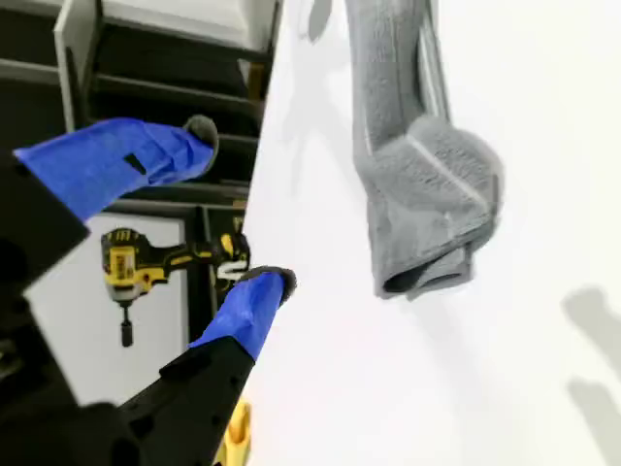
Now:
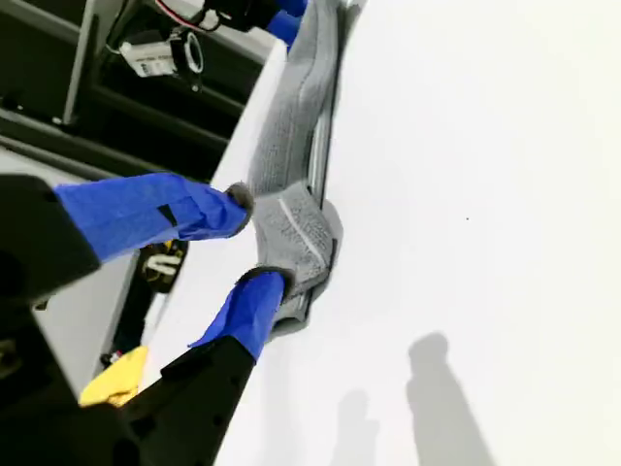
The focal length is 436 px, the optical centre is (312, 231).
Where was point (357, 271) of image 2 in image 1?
[546, 202]
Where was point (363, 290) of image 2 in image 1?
[569, 221]
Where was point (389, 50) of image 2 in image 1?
out of view
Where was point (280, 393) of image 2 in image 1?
[474, 361]
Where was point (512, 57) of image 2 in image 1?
out of view
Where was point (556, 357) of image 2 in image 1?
out of view
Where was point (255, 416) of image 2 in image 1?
[444, 392]
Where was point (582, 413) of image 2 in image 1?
out of view
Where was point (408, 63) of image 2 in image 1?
out of view
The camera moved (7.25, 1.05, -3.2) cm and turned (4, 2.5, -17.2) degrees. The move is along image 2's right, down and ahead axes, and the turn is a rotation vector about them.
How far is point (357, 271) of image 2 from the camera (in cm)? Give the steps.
In image 1: (546, 202)
Lens distortion: small
Corrected for the turn = (546, 202) rotated by (-4, -2.5, 17.2) degrees = (517, 299)
Shift in x = 517 - 357 = 160 px
Pixels from centre = 517 - 312 = 205 px
Depth = (focal length * move right - pixels from centre * move ahead) / shift = (436 * 7.25 - 205 * (-3.2)) / 160 = (3161 - (-656)) / 160 = 3817 / 160 = 23.9 cm
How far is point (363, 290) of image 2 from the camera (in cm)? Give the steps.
In image 1: (569, 221)
Lens distortion: small
Corrected for the turn = (569, 221) rotated by (-4, -2.5, 17.2) degrees = (533, 323)
Shift in x = 533 - 363 = 170 px
Pixels from centre = 533 - 312 = 221 px
Depth = (focal length * move right - pixels from centre * move ahead) / shift = (436 * 7.25 - 221 * (-3.2)) / 170 = (3161 - (-707.2)) / 170 = 3868.2 / 170 = 22.8 cm
